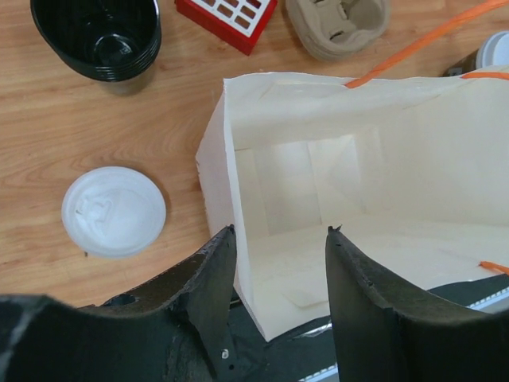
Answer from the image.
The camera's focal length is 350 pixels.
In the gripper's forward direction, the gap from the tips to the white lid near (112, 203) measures 127 mm.
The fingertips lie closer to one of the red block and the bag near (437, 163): the bag.
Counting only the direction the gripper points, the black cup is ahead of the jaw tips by 253 mm.
